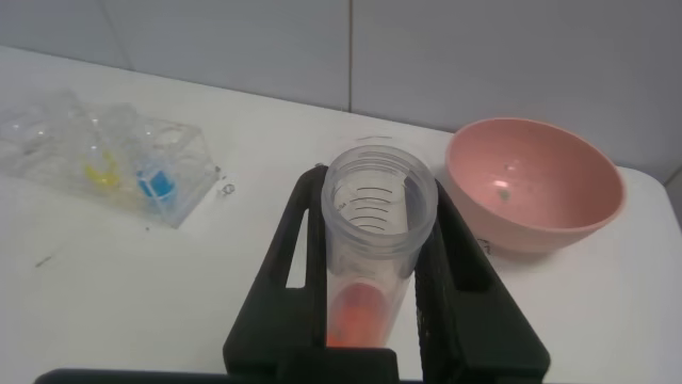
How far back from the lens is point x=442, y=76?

0.417 m.

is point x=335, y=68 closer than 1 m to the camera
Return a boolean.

True

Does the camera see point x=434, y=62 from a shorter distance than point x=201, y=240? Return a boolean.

False

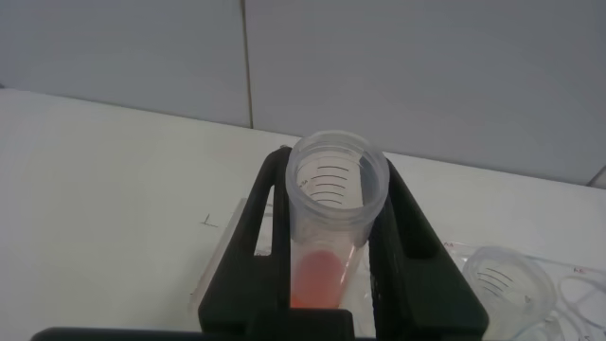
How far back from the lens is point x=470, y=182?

0.337 m.

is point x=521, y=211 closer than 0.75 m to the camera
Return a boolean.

True

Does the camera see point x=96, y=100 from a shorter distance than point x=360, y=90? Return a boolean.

False

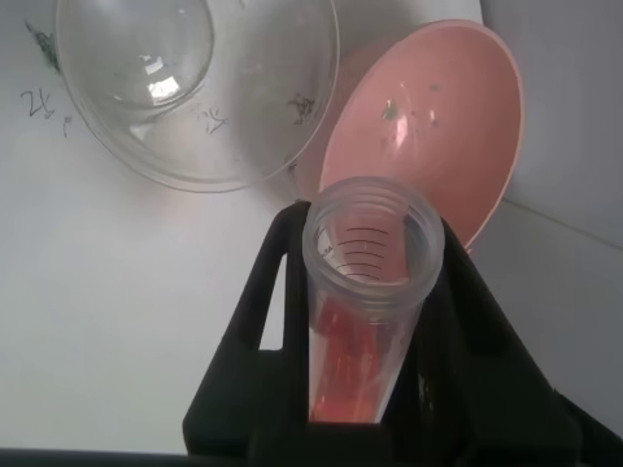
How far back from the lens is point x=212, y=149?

0.239 m.

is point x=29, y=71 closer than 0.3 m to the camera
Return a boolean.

True

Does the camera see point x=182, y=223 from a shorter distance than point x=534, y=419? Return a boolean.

False

